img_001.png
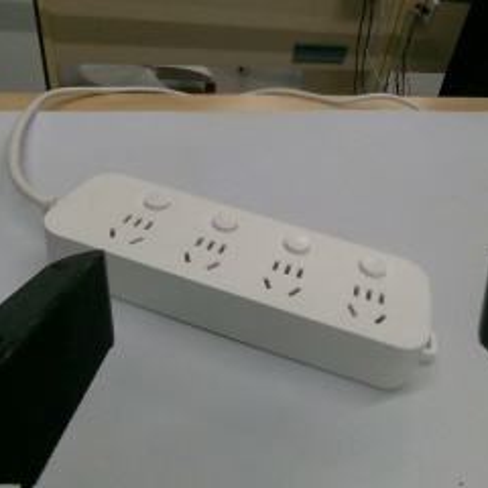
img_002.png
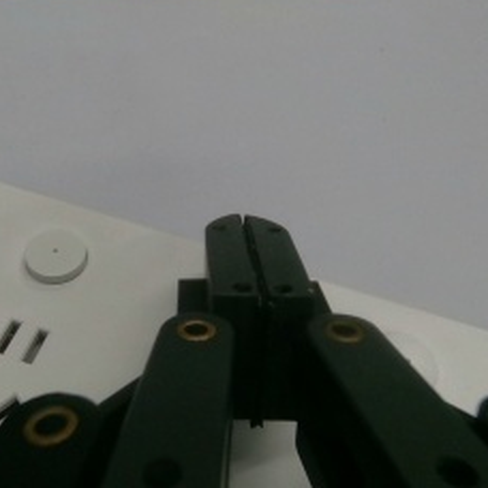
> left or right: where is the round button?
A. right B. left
B
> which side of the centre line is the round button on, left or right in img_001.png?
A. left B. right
B
